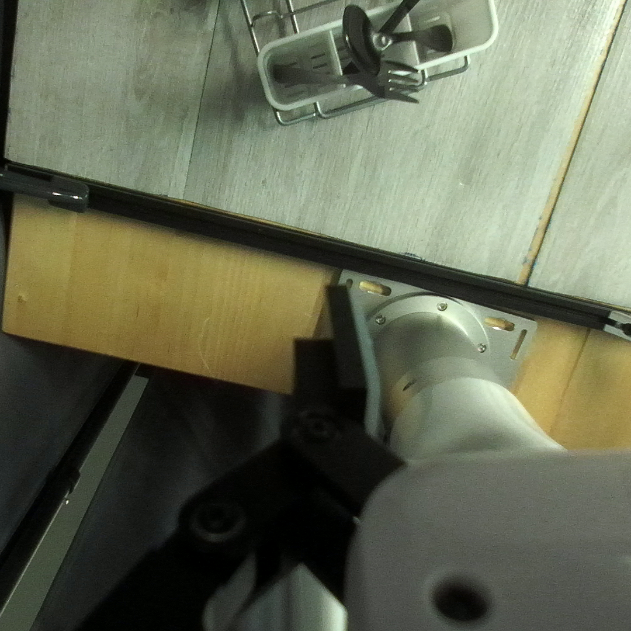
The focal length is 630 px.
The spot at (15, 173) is 17 millimeters above the table.
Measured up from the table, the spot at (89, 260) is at 0 millimeters.
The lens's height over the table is 552 millimeters.
